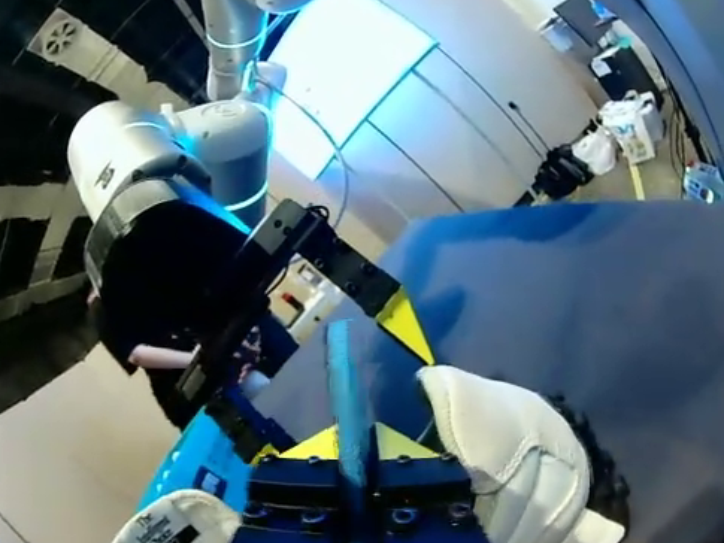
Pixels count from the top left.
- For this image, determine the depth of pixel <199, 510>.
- around 10.2 cm
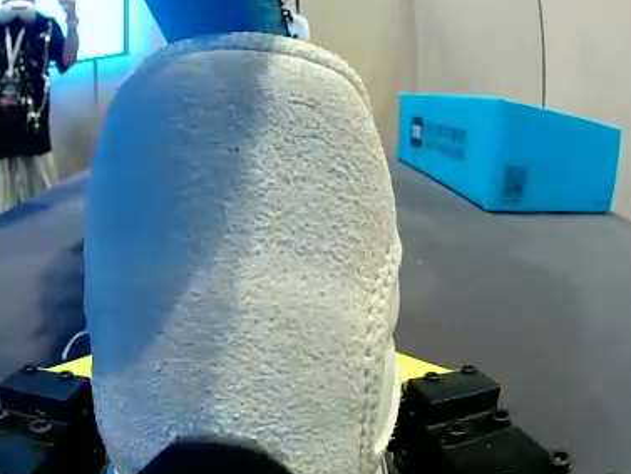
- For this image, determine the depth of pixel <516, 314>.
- around 21.0 cm
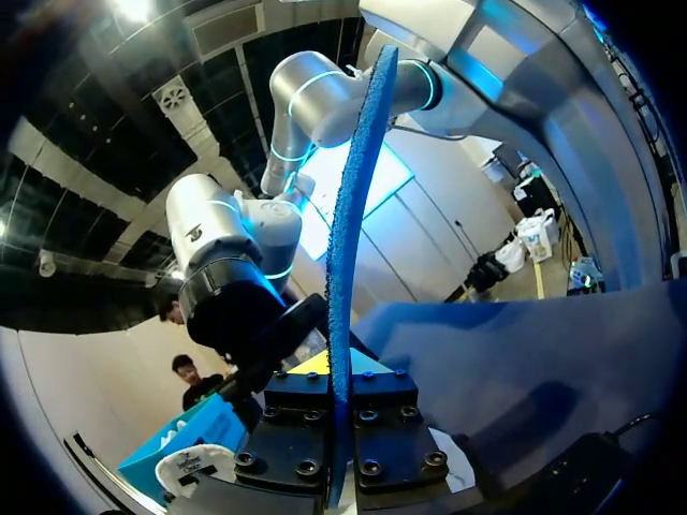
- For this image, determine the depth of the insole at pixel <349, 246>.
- around 7.1 cm
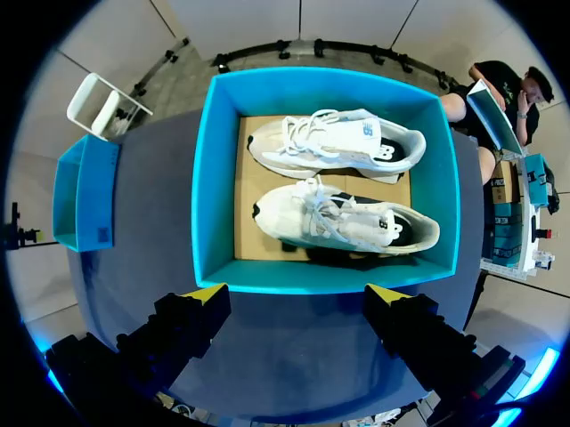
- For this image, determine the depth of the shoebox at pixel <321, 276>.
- around 24.7 cm
